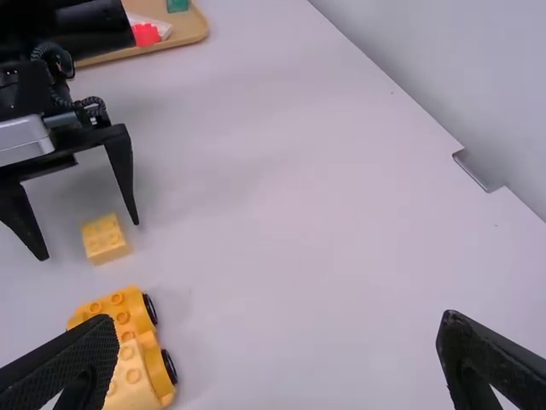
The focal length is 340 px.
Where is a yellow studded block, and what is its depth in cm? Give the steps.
Position in the image: (105, 243)
Edge pixels: (95, 220), (112, 260)
Span in the image = √((112 - 95)² + (260 - 220)²) = 43 px
Physical span ≈ 3.8 cm
Depth = focal length × physical span / span in the image = 340 × 3.8 / 43 = 30.0 cm
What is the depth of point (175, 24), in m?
0.506
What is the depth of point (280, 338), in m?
0.282
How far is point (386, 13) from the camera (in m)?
0.488
